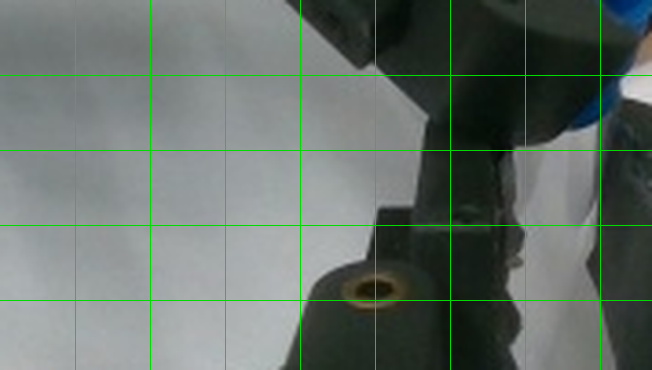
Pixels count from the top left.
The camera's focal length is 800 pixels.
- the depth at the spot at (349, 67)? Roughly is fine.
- Approximately 29 cm
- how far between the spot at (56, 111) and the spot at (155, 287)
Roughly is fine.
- Approximately 9 cm
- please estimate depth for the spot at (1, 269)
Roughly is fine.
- Approximately 27 cm
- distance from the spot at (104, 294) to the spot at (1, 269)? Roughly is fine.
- Approximately 4 cm
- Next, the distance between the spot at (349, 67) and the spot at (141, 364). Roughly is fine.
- Approximately 12 cm
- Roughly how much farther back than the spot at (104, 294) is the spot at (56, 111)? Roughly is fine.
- Approximately 4 cm
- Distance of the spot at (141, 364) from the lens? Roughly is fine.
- Approximately 24 cm
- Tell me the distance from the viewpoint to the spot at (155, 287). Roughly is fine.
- Approximately 26 cm
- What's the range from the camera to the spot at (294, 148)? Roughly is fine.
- Approximately 28 cm
